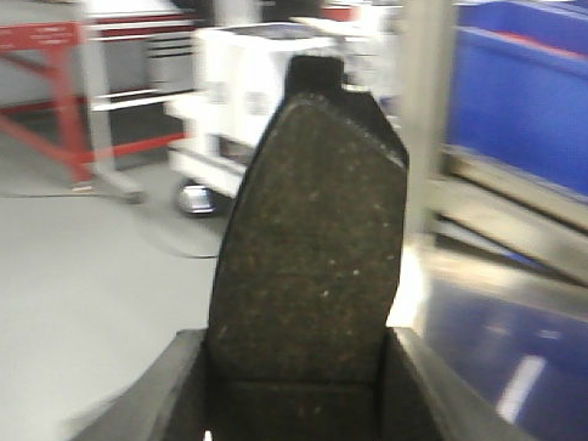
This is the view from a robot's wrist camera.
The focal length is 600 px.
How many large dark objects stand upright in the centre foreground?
One
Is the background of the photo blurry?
Yes, it is blurry
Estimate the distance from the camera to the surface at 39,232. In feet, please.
8.5
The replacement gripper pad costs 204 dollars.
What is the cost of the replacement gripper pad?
204 dollars
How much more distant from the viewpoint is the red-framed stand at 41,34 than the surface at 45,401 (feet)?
3.2
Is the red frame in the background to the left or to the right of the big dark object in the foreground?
To the left
